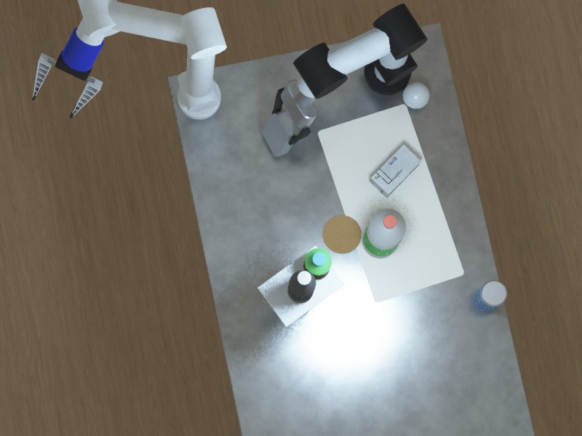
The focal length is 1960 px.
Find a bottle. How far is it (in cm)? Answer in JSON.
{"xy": [383, 233], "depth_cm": 460.9}
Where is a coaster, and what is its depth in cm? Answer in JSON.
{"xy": [342, 234], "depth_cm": 487.3}
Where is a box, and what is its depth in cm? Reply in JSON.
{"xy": [395, 171], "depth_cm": 485.2}
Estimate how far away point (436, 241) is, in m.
4.882
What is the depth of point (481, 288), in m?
4.747
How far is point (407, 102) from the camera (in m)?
4.890
